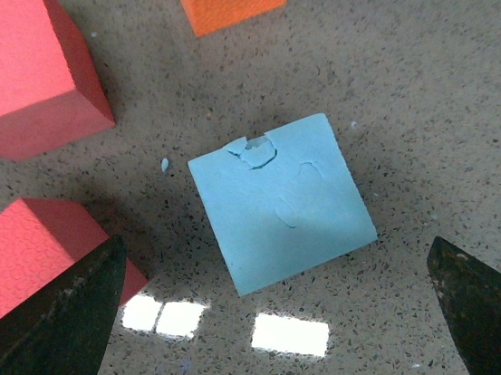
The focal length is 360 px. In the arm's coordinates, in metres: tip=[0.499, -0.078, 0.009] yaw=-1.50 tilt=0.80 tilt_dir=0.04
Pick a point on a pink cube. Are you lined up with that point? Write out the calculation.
Pink cube: at (28, 97)
Going straight down, the gripper lands at: (257, 267)
Error right in the picture ≈ -0.093 m
Error up in the picture ≈ 0.063 m
Picture right, in the arm's axes = (cos(yaw), sin(yaw)) = (cos(-1.50), sin(-1.50)) = (0.071, -0.997)
Picture up, in the arm's axes = (-sin(yaw), cos(yaw)) = (0.997, 0.071)
Move = error right × picture right + error up × picture up = -0.093 × (0.071, -0.997) + 0.063 × (0.997, 0.071) = (0.056, 0.097) m
Goal = tip + move = (0.499, -0.078) + (0.056, 0.097) = (0.555, 0.019) m
Distance to move = √(0.056² + 0.097²) = 0.112 m
Lined up (within 0.02 m)? 0.112 ≥ 0.02, so no
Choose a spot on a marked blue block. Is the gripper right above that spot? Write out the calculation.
Marked blue block: at (286, 209)
Going straight down, the gripper lands at: (257, 267)
Error right in the picture ≈ 0.011 m
Error up in the picture ≈ 0.022 m
Picture right, in the arm's axes = (cos(yaw), sin(yaw)) = (cos(-1.50), sin(-1.50)) = (0.071, -0.997)
Picture up, in the arm's axes = (-sin(yaw), cos(yaw)) = (0.997, 0.071)
Move = error right × picture right + error up × picture up = 0.011 × (0.071, -0.997) + 0.022 × (0.997, 0.071) = (0.023, -0.009) m
Goal = tip + move = (0.499, -0.078) + (0.023, -0.009) = (0.522, -0.087) m
Distance to move = √(0.023² + (-0.009)²) = 0.025 m
Lined up (within 0.02 m)? 0.025 ≥ 0.02, so no
